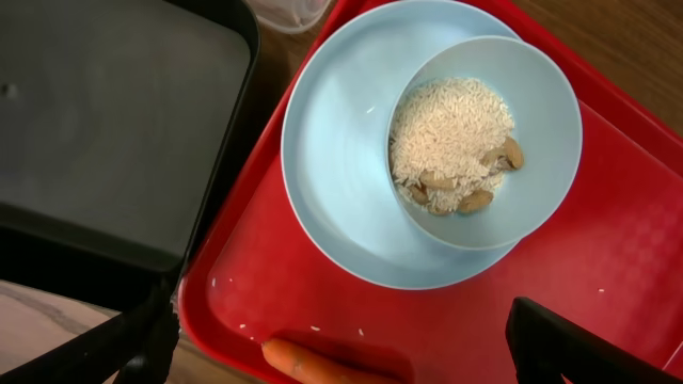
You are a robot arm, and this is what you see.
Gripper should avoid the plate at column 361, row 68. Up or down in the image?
down

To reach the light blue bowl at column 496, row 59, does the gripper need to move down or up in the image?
up

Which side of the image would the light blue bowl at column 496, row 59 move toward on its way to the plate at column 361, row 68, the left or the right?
left

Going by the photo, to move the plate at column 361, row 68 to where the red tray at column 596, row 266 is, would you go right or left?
right

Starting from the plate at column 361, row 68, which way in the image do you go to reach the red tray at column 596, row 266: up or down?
down

